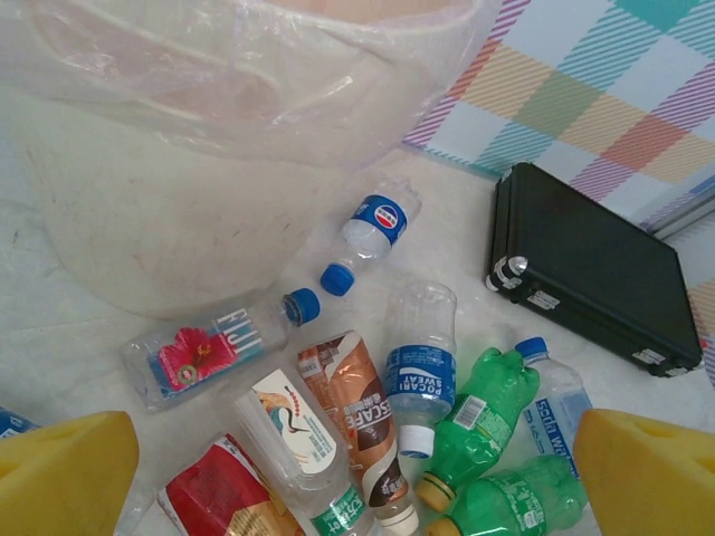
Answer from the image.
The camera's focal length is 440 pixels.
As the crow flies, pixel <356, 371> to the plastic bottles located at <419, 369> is 6.2 cm.
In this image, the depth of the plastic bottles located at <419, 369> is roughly 38.0 cm.
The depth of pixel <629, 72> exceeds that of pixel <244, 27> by 42.4 cm.
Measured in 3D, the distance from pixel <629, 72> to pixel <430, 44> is 53.6 cm.
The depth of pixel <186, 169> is 20.1 cm.
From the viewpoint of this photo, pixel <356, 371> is 35.1 cm away.
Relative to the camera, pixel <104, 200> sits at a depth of 23.0 cm.
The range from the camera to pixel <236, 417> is 31.6 cm.
